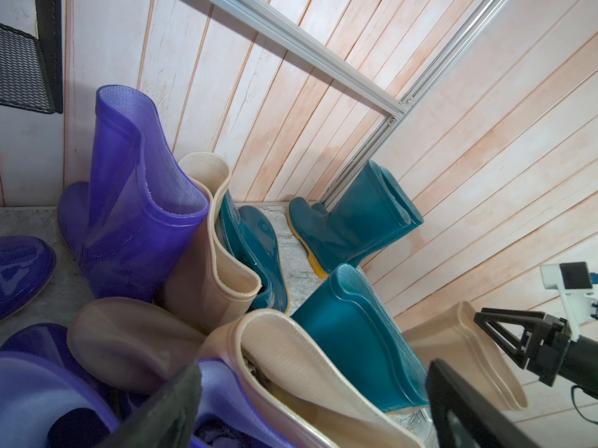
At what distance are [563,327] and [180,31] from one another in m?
0.628

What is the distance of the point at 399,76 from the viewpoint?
63.1 centimetres

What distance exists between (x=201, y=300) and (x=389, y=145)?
2.244 ft

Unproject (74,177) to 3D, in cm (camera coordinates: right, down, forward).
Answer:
(-35.1, -6.9, 42.0)

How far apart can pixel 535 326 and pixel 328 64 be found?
512 millimetres

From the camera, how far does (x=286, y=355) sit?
166 mm

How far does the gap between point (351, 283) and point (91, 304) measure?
290 mm

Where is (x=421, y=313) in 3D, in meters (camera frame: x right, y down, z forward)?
(0.383, 0.261, 0.751)

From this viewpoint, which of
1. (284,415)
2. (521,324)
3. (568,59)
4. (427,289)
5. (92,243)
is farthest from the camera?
(427,289)

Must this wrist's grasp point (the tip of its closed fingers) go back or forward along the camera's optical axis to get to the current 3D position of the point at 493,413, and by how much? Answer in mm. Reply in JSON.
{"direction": "back", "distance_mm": 32}

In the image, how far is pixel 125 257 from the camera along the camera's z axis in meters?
0.269

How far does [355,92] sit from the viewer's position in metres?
0.600

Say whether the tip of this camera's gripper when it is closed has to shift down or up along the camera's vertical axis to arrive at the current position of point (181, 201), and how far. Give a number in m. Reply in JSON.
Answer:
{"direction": "up", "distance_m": 0.070}

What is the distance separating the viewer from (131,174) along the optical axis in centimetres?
23.7

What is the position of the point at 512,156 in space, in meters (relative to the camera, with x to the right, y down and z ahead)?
(0.511, -0.151, 0.568)

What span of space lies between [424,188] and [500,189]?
0.590 feet

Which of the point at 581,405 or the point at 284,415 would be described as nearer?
the point at 284,415

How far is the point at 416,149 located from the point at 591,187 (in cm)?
37.3

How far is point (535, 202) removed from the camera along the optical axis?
548 mm

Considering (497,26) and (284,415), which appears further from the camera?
(497,26)

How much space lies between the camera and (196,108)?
0.441 m

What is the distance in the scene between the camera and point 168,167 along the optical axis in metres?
0.228

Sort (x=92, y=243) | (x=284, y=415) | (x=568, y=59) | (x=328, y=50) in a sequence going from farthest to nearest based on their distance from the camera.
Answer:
1. (x=568, y=59)
2. (x=328, y=50)
3. (x=92, y=243)
4. (x=284, y=415)

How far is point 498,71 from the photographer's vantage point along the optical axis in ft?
1.880

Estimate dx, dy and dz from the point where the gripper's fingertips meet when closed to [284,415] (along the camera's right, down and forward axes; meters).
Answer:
(-0.013, 0.041, 0.035)

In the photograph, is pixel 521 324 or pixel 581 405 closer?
pixel 521 324

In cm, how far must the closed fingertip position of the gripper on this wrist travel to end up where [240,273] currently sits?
13.4
